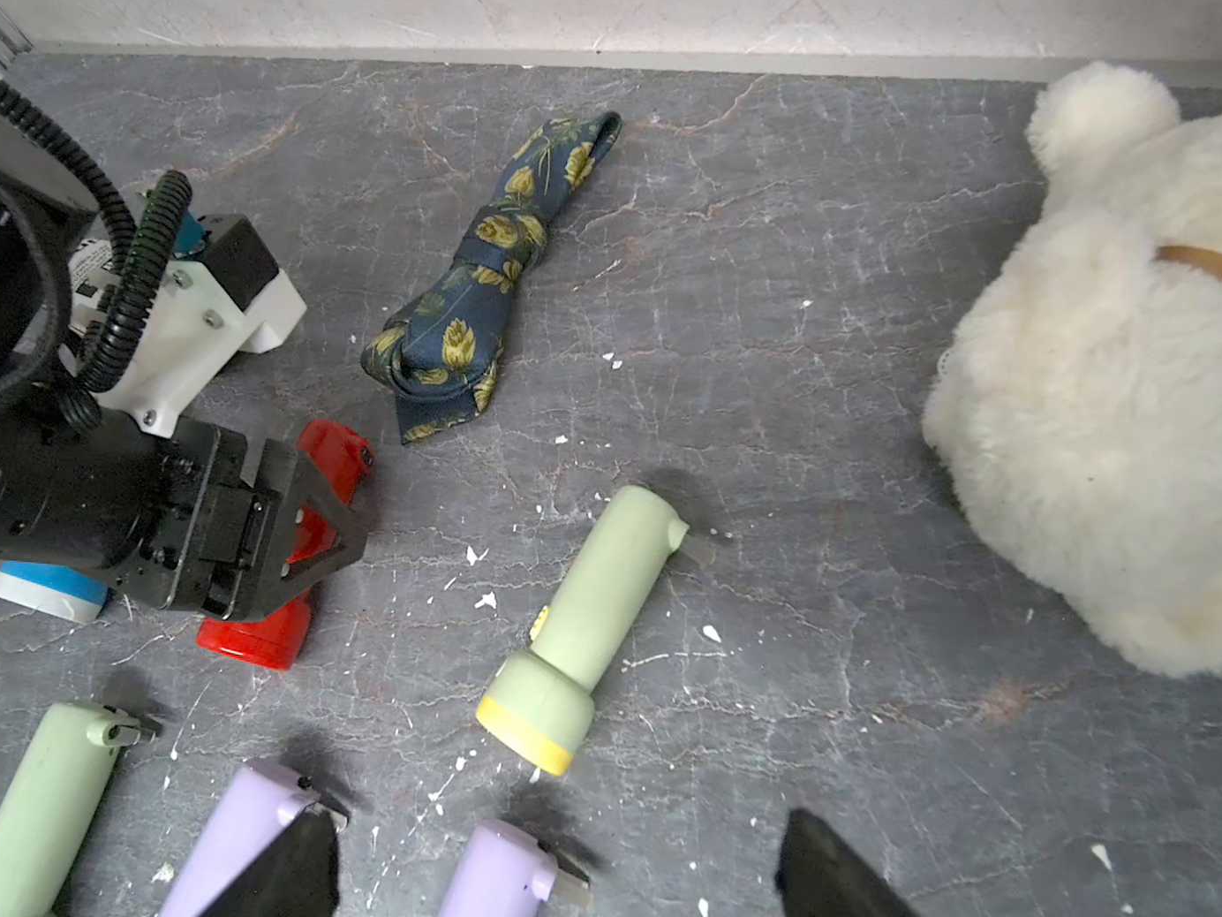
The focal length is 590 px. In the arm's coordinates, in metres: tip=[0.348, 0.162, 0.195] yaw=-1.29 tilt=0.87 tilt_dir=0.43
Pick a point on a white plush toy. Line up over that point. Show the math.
White plush toy: at (1124, 409)
Going straight down, the gripper lands at: (634, 791)
Error right in the image ≈ 0.160 m
Error up in the image ≈ 0.107 m
Image right, in the arm's axes = (cos(yaw), sin(yaw)) = (cos(-1.29), sin(-1.29)) = (0.277, -0.961)
Image up, in the arm's axes = (-sin(yaw), cos(yaw)) = (0.961, 0.277)
Move = error right × image right + error up × image up = 0.160 × (0.277, -0.961) + 0.107 × (0.961, 0.277) = (0.147, -0.124) m
Goal = tip + move = (0.348, 0.162) + (0.147, -0.124) = (0.495, 0.038) m
Length of the move = √(0.147² + (-0.124)²) = 0.192 m
Lined up before the move (within 0.02 m)? 0.192 ≥ 0.02, so no
